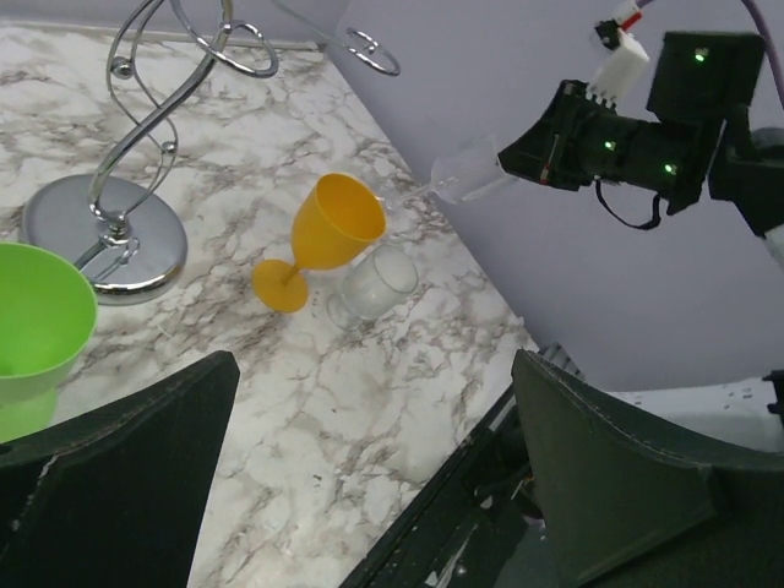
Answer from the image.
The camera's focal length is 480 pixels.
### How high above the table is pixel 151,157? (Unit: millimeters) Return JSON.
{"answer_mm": 0}

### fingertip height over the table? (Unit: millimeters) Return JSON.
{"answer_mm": 354}

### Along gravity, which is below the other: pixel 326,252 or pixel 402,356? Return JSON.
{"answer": "pixel 402,356"}

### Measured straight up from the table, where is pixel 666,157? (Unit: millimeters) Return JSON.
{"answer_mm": 394}

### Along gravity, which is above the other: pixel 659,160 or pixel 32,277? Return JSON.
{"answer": "pixel 659,160"}

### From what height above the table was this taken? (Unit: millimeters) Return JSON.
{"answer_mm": 464}

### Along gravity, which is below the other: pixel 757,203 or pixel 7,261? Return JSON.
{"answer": "pixel 7,261"}

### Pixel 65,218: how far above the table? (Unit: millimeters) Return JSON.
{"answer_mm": 22}

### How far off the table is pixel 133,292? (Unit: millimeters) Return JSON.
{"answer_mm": 16}

